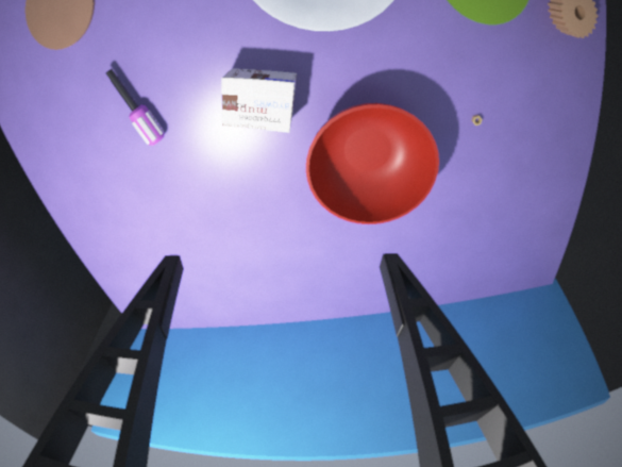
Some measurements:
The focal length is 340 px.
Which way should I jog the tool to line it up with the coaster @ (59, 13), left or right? left
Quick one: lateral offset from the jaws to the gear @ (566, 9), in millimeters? right by 264 mm
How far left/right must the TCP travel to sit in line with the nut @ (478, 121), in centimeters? right by 20 cm
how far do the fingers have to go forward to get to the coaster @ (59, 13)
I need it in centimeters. approx. 26 cm
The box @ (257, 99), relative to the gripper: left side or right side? left
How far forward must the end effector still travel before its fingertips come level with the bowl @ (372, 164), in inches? approx. 9 in
